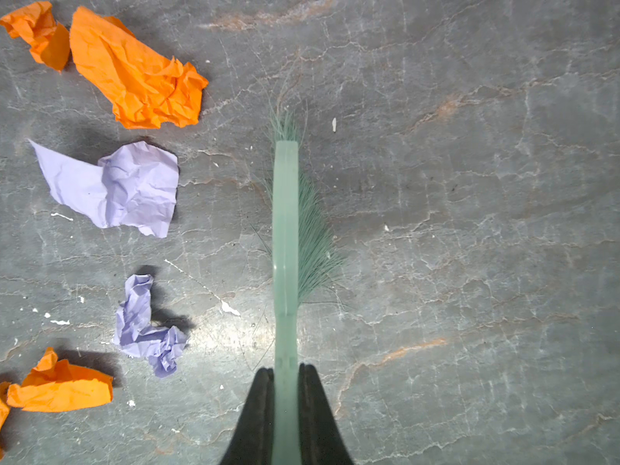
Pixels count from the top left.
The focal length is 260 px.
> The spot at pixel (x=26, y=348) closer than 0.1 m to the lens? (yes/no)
No
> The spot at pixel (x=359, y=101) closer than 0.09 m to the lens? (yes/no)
No
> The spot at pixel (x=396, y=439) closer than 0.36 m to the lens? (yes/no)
Yes
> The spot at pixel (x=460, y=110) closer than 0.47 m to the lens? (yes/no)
Yes
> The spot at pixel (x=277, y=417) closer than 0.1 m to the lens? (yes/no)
Yes
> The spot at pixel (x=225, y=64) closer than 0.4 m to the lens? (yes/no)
Yes
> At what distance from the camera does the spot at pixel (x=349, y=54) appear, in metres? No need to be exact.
Roughly 0.19 m.
